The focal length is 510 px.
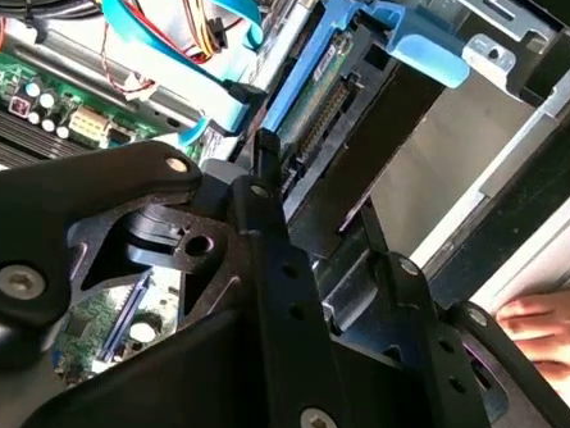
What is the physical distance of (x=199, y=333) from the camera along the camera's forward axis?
0.08m

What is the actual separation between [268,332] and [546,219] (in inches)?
5.17

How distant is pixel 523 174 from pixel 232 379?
5.04 inches

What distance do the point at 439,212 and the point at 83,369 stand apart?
0.34 m

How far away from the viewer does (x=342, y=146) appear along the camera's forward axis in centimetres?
13.9

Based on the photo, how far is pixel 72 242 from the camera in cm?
8.4

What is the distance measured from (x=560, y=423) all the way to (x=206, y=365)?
0.07 m

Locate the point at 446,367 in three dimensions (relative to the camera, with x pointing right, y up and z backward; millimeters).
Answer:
(28, -27, -89)

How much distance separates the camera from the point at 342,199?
14.4 cm

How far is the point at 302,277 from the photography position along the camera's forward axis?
0.09m

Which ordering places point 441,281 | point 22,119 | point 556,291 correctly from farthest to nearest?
point 556,291 → point 22,119 → point 441,281

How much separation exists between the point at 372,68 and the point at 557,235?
1.063 feet

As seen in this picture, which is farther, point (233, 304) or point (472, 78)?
point (472, 78)

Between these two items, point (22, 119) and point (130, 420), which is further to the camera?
point (22, 119)

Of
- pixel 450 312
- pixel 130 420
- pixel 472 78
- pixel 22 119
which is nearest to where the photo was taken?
pixel 130 420

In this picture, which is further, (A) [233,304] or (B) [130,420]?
(A) [233,304]

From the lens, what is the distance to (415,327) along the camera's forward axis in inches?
3.88

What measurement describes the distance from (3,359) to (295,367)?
39 mm

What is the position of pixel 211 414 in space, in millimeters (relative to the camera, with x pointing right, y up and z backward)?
(-10, -27, -67)

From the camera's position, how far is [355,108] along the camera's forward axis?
0.449ft

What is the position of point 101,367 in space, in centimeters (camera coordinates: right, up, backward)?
(-15.1, -12.6, -41.0)

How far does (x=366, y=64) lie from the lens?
0.14 m

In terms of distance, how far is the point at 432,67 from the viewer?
130 millimetres
